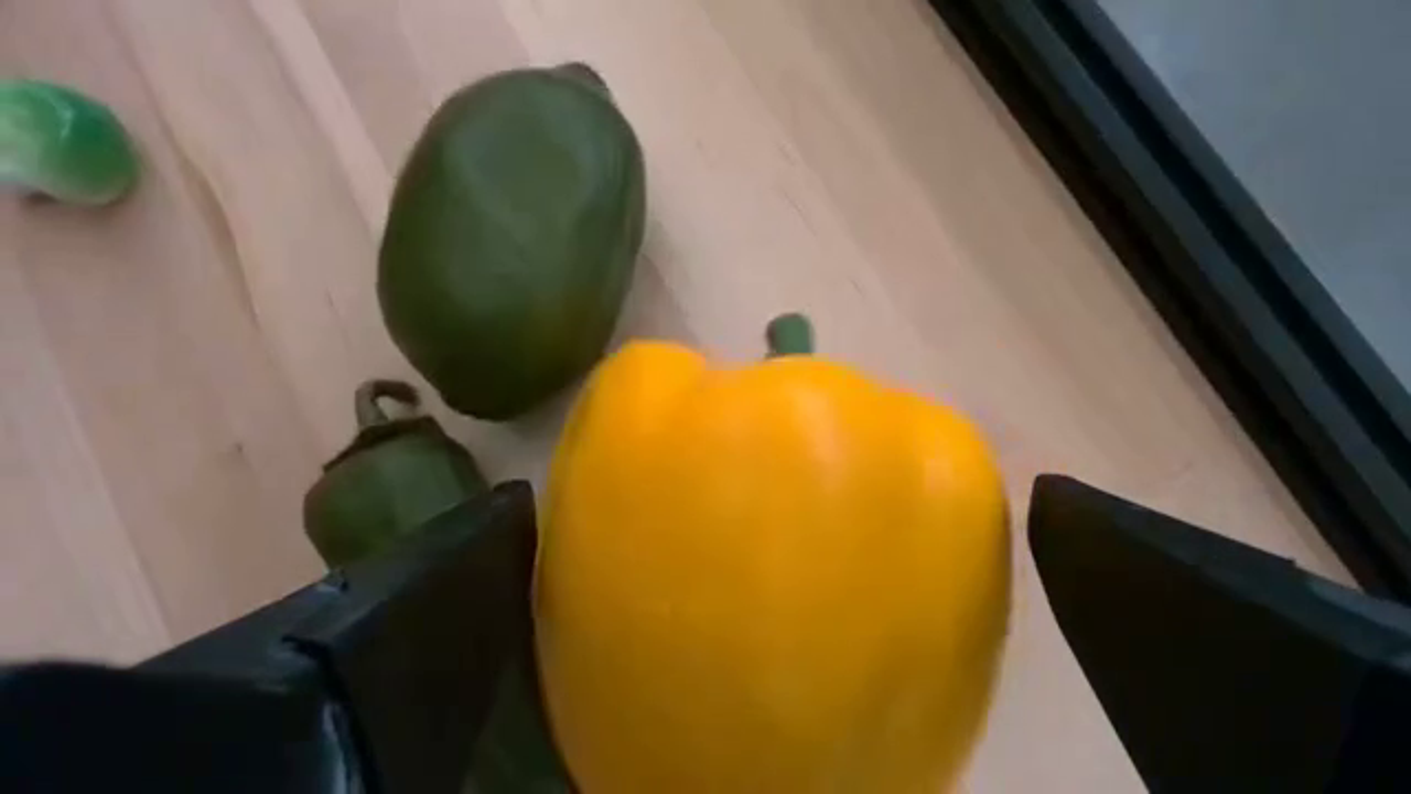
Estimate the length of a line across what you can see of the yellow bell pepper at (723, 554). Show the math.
True size ~ 6.8 cm
Edge pixels: (541, 554), (1008, 554)
Apparent size = 1008 - 541 = 467 px
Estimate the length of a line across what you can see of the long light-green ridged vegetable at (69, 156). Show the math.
True size ~ 2.7 cm
Edge pixels: (69, 89), (69, 201)
Apparent size = 201 - 89 = 112 px
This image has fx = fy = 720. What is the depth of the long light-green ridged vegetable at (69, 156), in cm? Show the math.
Depth = focal length * true size / apparent size = 720 * 2.7 / 112 = 17.4 cm
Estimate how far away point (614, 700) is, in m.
0.10
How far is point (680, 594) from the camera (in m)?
0.10
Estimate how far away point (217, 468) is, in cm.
17.6
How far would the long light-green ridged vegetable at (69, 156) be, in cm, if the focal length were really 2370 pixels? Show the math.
Depth = focal length * true size / apparent size = 2370 * 2.7 / 112 = 57.1 cm
